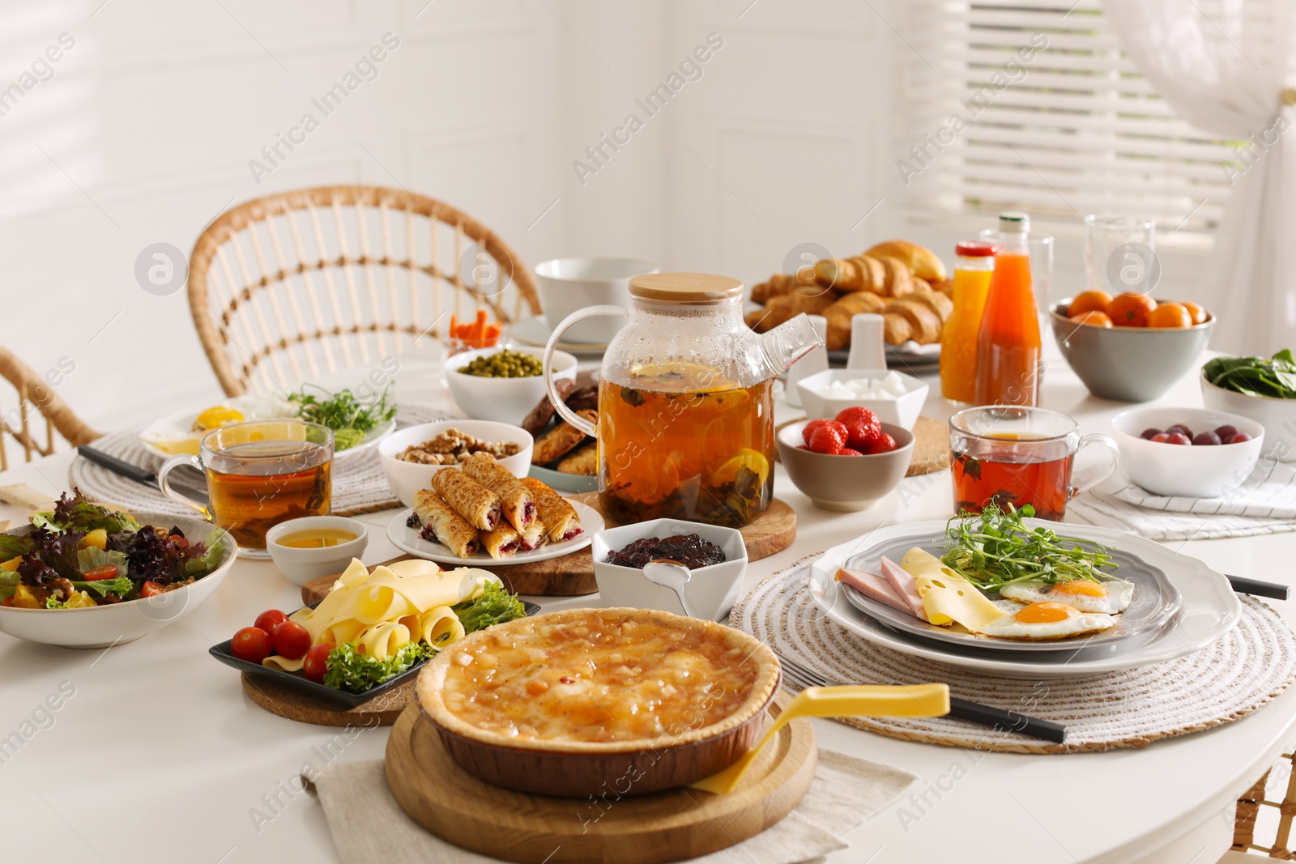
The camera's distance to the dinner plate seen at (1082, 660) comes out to 46 inches.
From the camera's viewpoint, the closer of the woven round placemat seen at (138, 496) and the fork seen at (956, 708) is the fork.
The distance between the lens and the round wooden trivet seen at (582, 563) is 53 inches.
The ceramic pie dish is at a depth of 42 inches.
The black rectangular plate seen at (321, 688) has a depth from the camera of 46 inches.
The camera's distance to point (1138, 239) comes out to 75 inches.
